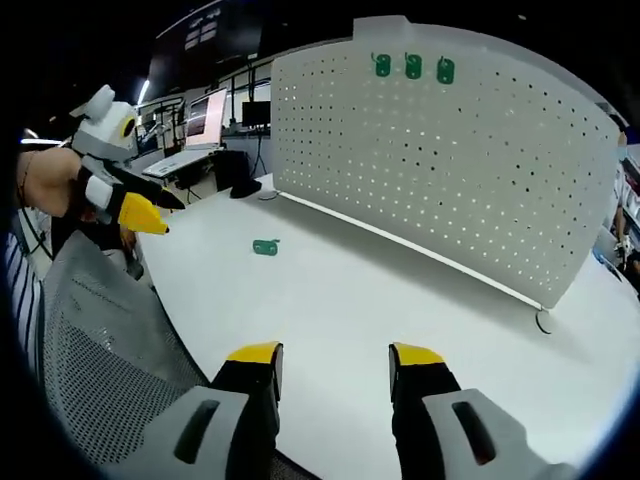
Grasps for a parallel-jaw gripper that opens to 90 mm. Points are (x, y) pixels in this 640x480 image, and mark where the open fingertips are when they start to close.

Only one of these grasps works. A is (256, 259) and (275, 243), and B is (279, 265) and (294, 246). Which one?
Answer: A

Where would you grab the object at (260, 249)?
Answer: [[247, 251], [284, 251]]

